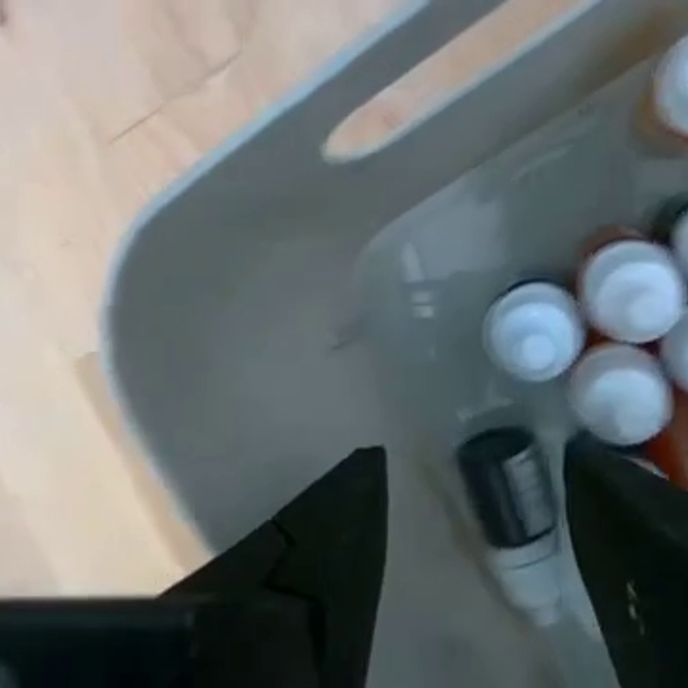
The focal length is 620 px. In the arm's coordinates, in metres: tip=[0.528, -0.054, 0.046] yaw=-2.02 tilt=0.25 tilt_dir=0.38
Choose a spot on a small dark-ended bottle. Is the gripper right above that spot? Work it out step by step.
Small dark-ended bottle: pixel (505, 486)
Going straight down, the gripper lands at: (487, 405)
Error right in the picture ≈ 0.005 m
Error up in the picture ≈ -0.015 m
Picture right, in the arm's axes = (cos(yaw), sin(yaw)) = (cos(-2.02), sin(-2.02)) = (-0.434, -0.901)
Picture up, in the arm's axes = (-sin(yaw), cos(yaw)) = (0.901, -0.434)
Move = error right × picture right + error up × picture up = 0.005 × (-0.434, -0.901) + (-0.015) × (0.901, -0.434) = (-0.016, 0.002) m
New position = tip + move = (0.528, -0.054) + (-0.016, 0.002) = (0.512, -0.052) m
Length of the move = √((-0.016)² + 0.002²) = 0.016 m
Lined up (within 0.02 m)? 0.016 < 0.02, so yes
